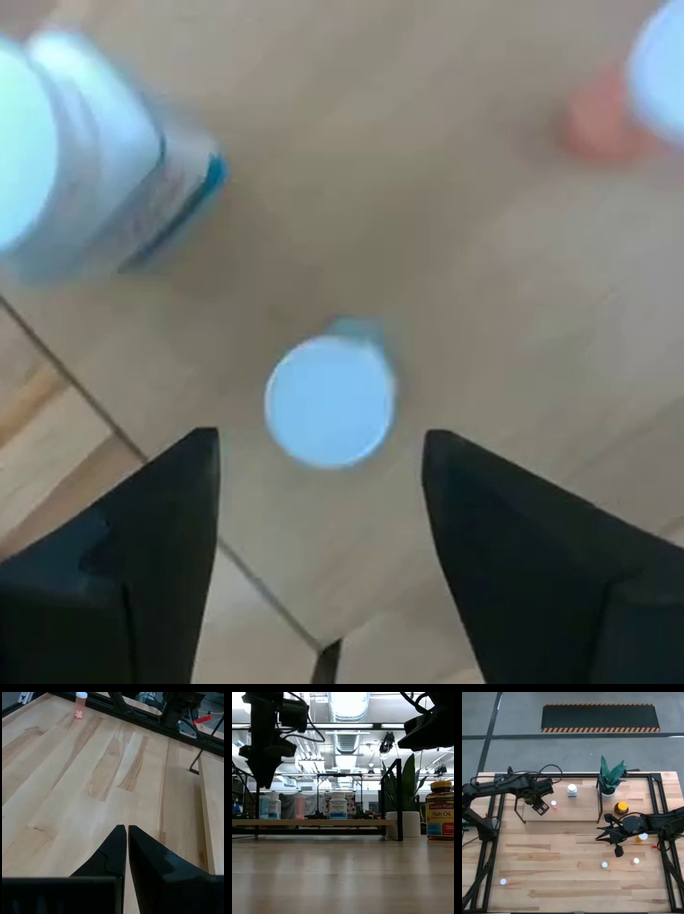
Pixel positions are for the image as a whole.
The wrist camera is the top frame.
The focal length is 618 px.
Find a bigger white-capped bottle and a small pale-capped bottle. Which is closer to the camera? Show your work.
Bigger white-capped bottle: at (25, 154), depth ≈ 10.9 cm
Small pale-capped bottle: at (331, 397), depth ≈ 13.0 cm
Compare the depths: 10.9 < 13.0
Closer: bigger white-capped bottle
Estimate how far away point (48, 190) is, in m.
0.110
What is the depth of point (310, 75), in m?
0.178
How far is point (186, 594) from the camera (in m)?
0.081
